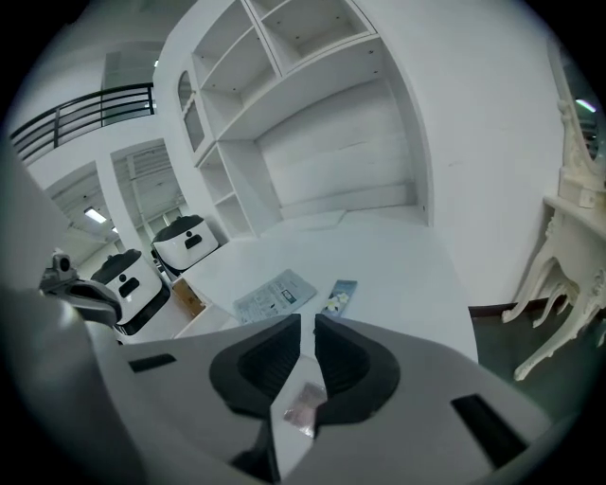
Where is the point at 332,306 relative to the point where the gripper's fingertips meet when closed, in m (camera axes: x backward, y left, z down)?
(-0.094, -0.051, 0.042)

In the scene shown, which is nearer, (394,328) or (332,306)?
(394,328)

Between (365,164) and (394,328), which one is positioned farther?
(365,164)

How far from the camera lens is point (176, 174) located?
1440mm

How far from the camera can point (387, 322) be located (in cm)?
15.8

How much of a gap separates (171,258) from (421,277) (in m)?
1.542

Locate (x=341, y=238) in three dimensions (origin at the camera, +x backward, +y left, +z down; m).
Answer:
(-0.415, -0.112, -0.013)

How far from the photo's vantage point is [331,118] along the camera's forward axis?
1.555ft

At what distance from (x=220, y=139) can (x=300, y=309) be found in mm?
742

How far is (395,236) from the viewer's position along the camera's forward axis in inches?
13.05

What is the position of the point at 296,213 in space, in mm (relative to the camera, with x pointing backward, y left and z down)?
(-786, 37, -162)

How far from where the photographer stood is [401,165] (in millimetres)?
442

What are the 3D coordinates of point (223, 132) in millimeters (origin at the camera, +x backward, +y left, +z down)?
(-465, 333, -463)

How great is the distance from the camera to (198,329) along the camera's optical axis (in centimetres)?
33.8

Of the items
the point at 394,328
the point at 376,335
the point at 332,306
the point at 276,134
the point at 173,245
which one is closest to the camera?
the point at 376,335

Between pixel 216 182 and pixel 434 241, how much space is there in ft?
3.412

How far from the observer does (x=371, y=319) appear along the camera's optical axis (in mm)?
171

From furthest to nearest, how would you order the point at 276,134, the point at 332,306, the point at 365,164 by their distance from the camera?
the point at 276,134 → the point at 365,164 → the point at 332,306

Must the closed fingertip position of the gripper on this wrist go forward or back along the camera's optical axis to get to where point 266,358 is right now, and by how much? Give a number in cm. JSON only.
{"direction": "back", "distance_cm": 4.1}

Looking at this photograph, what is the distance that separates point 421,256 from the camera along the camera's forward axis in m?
0.238

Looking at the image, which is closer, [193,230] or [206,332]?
[206,332]

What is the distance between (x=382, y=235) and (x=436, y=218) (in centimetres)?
16.0

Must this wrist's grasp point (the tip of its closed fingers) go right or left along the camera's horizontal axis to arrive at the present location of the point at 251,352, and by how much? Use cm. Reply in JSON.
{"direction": "left", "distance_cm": 1.8}

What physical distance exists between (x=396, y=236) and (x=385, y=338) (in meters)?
0.336

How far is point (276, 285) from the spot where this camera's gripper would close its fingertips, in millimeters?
204

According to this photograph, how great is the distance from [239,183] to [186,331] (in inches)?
24.60

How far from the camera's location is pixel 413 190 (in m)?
0.453
